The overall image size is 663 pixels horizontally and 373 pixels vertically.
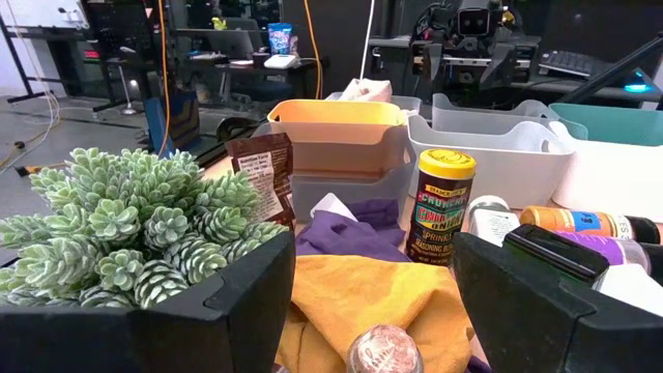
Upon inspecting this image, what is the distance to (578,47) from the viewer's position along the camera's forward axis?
1.996m

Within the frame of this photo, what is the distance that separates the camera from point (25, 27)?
3.211 metres

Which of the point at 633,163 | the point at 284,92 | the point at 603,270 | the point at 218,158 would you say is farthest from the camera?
the point at 284,92

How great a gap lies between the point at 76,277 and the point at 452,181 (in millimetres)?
258

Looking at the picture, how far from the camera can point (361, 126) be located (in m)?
0.478

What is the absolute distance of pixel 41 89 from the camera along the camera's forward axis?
3.542 m

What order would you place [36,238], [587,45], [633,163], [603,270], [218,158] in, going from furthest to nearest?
[587,45] → [218,158] → [633,163] → [603,270] → [36,238]

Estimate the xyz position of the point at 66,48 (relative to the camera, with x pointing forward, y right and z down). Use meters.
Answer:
(3.424, -2.762, -1.465)

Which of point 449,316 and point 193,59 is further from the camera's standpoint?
point 193,59

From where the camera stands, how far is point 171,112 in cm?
264.8

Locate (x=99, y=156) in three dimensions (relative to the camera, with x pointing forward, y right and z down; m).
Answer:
(0.171, -0.121, -0.017)

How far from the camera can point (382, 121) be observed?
0.584 m

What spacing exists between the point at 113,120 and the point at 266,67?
233.1 cm

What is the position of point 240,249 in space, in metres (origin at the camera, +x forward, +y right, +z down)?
(0.172, -0.048, 0.030)

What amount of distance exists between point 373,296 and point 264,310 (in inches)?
7.15

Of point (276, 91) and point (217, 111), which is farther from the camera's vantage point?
point (217, 111)

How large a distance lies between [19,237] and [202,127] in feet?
10.738

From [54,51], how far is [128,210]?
4.568 metres

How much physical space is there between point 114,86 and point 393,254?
4148 mm

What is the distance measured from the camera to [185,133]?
2.855 metres

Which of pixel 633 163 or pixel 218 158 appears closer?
pixel 633 163

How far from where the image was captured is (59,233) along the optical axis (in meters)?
0.154

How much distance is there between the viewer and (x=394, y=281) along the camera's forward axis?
0.862 ft
